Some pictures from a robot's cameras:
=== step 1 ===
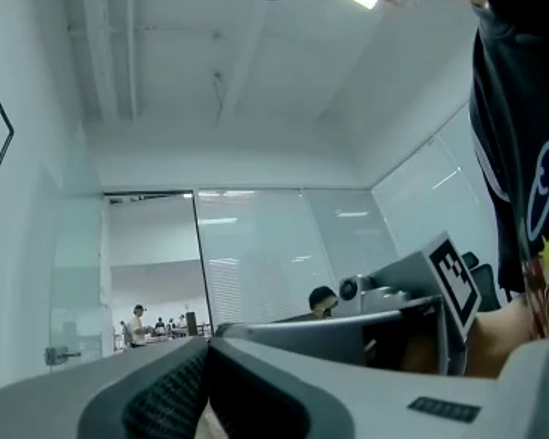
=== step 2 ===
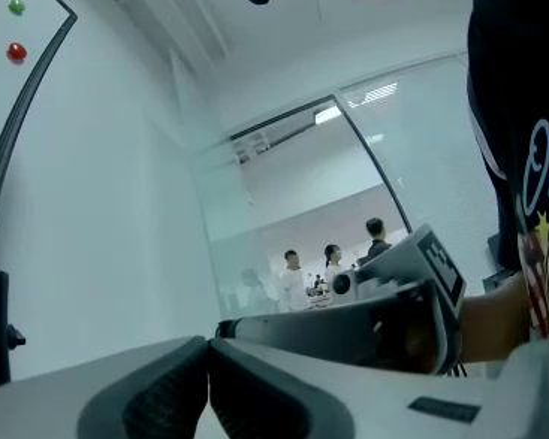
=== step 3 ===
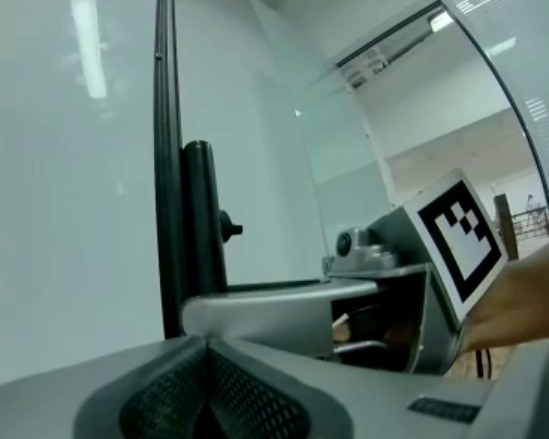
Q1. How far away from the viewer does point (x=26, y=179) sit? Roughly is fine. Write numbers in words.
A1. Thirty-one centimetres

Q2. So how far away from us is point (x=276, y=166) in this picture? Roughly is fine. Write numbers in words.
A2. One hundred six centimetres

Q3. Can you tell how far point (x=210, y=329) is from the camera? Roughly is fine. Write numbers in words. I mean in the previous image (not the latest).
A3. Ninety-five centimetres

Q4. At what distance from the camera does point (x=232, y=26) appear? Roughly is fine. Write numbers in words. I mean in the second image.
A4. One hundred seventy-one centimetres

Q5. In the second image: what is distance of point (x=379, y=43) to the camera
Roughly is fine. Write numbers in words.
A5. One hundred sixty centimetres

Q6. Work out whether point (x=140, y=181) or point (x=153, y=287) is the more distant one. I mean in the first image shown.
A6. Point (x=153, y=287)

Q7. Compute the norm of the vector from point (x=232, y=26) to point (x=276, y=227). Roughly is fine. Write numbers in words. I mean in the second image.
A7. Two hundred forty centimetres

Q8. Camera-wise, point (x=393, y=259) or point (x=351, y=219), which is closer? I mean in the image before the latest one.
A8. Point (x=393, y=259)

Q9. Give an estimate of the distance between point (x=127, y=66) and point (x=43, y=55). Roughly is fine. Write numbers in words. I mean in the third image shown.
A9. Twenty-nine centimetres

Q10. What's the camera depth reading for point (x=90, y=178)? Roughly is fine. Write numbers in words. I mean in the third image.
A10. Forty-five centimetres

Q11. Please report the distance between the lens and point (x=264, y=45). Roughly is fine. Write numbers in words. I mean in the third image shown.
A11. One hundred forty-one centimetres

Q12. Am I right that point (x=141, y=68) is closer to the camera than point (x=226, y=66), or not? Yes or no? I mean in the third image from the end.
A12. Yes

